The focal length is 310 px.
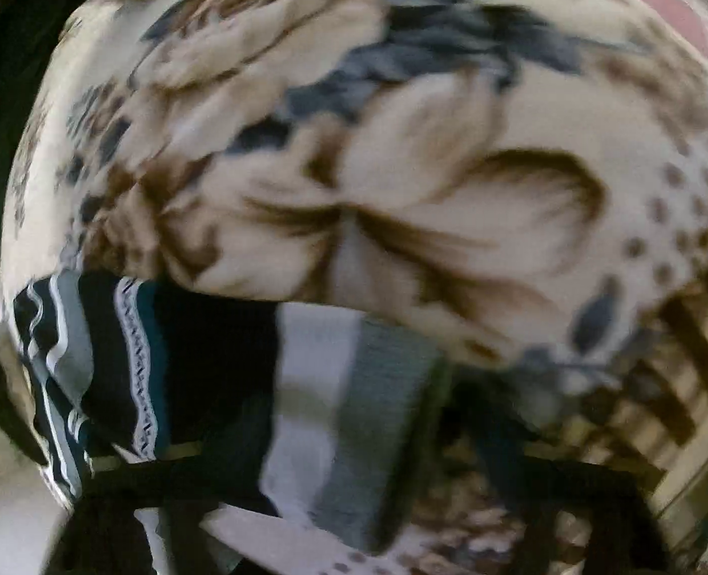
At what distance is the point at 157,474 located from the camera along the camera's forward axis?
5.5 centimetres

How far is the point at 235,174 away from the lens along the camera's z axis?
71 millimetres

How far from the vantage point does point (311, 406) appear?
0.237 feet

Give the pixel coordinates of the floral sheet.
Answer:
(413,165)

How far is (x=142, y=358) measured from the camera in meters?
0.094

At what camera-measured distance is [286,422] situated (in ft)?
0.242

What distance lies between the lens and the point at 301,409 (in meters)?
0.073

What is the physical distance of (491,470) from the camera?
0.062 metres
